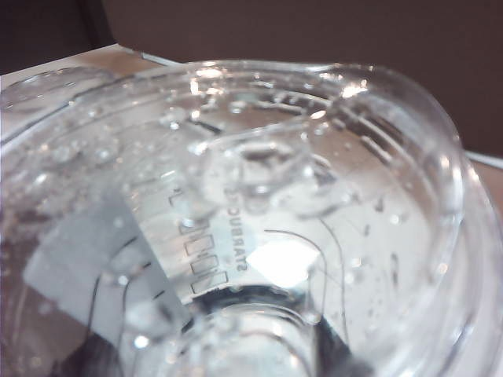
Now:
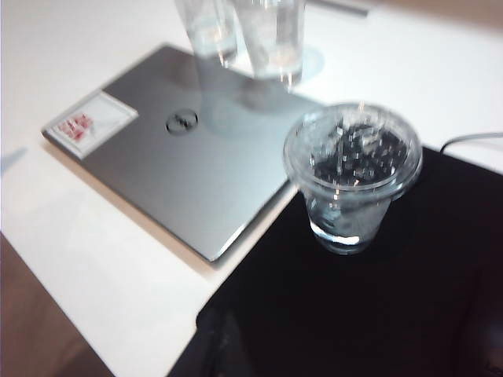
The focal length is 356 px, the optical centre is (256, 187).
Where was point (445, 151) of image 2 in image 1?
out of view
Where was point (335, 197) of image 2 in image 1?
out of view
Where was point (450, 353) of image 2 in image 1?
out of view
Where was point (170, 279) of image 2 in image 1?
out of view
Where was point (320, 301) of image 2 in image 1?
out of view
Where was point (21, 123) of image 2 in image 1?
out of view
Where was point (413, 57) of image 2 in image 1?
[399, 269]
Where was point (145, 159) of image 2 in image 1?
out of view
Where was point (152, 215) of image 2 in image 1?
out of view
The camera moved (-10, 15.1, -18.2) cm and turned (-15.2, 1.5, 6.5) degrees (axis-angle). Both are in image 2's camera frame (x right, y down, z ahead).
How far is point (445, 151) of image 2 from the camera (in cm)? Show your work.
Match in image 1: out of view, so can't triangulate
Depth by eye: about 38.3 cm
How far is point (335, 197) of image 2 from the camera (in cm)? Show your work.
Match in image 1: out of view, so can't triangulate
Depth by eye: about 24.1 cm
